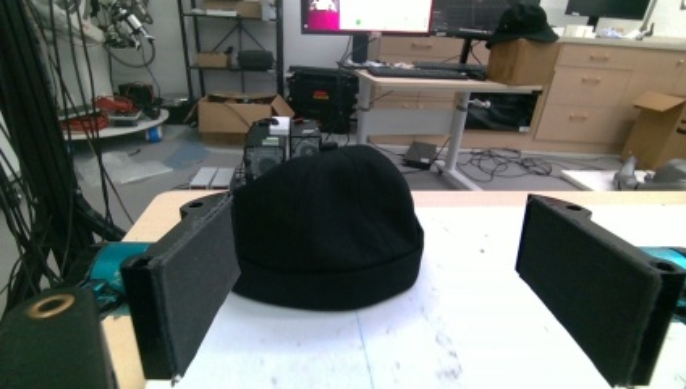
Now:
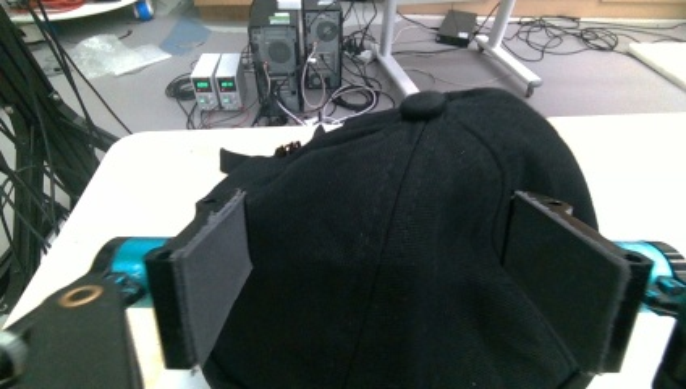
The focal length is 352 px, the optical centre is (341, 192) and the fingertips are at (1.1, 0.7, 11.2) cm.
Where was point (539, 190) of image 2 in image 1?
[376, 180]
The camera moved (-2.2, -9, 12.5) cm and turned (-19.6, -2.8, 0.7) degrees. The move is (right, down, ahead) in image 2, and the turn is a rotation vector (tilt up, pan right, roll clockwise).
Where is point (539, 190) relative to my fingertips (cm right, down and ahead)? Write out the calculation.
Match in image 1: (376, 180)
Lens distortion: small
With the camera's turn undone = (376, 180) rotated by (19.6, 2.8, -0.7) degrees = (396, 52)
Shift in x = 396 - 539 = -143 px
Pixels from centre = 396 - 341 = 55 px
Depth = (focal length × move right - pixels from centre × move ahead) / shift = (352 × (-2.2) - 55 × 12.5) / (-143) = (-774.4 - 687.5) / (-143) = -1461.9 / (-143) = 10.2 cm
Right of the camera = (x - centre x) × depth / focal length = (539 - 341) × 10.2 / 352 = 5.7 cm
Down from the camera = (y - centre y) × depth / focal length = (190 - 192) × 10.2 / 352 = -0.1 cm
Offset = (right, down, depth) - fingertips = (5.7, -0.1, 10.2) - (1.1, 0.7, 11.2) = (4.6, -0.8, -1.0) cm
Between the fingers? maybe
